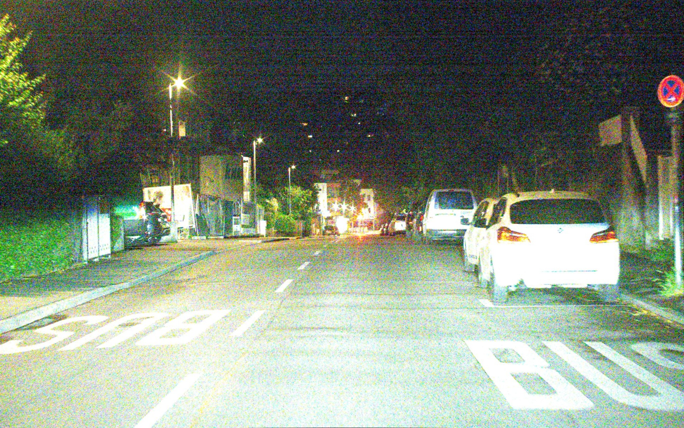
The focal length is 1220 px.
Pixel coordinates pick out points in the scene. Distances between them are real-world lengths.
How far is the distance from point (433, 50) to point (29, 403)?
114ft

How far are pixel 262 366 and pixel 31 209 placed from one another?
42.6 feet

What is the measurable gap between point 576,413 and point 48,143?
53.8 feet

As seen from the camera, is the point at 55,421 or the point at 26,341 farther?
the point at 26,341

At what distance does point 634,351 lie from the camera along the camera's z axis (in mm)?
11775

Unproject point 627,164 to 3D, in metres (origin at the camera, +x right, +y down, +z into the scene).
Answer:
(6.71, -1.04, 28.44)

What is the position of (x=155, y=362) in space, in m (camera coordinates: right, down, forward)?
(-1.70, 1.41, 11.29)

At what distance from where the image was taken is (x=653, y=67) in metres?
30.9

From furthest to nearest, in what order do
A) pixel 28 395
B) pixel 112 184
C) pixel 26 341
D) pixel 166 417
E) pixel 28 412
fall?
pixel 112 184
pixel 26 341
pixel 28 395
pixel 28 412
pixel 166 417

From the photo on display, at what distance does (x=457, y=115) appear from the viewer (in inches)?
2314

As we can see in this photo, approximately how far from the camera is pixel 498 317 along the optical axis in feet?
48.6

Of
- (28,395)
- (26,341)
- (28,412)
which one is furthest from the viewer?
(26,341)

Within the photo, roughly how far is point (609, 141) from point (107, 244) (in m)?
12.9

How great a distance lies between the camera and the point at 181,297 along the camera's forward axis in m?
18.6

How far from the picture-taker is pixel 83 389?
9.76 meters

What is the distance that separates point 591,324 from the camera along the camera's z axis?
14.1 metres

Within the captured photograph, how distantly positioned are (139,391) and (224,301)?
26.6 ft

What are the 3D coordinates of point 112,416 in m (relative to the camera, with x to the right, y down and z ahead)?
(-1.57, 1.42, 8.42)

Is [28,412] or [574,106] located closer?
[28,412]

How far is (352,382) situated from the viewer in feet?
31.9

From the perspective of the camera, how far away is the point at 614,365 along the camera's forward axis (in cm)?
1075

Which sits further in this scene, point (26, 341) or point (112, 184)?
point (112, 184)

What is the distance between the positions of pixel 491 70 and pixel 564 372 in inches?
1453
